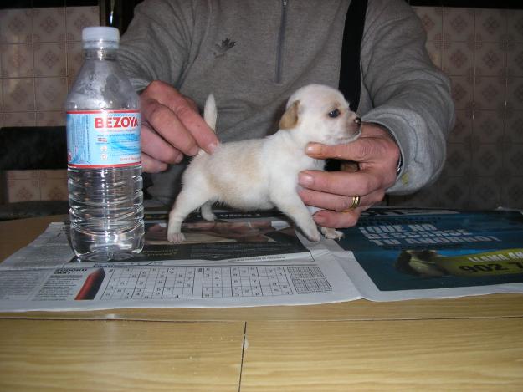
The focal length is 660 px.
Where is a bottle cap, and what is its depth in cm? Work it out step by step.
Position in the image: (100, 37)
Edge pixels: (82, 37), (119, 38)
Size in pixels = √((119 − 82)² + (38 − 37)²) = 37 px
True size ≈ 3.0 cm
Depth = focal length × true size / size in pixels = 660 × 3.0 / 37 = 53.5 cm
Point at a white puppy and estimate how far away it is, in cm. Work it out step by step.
Position in the image: (266, 163)
Edge pixels: (167, 230), (351, 111)
Size in pixels = √((351 − 167)² + (230 − 111)²) = 219 px
True size ≈ 21.4 cm
Depth = focal length × true size / size in pixels = 660 × 21.4 / 219 = 64.5 cm
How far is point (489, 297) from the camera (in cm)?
47.4
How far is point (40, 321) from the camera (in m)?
0.444
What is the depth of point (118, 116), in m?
0.517
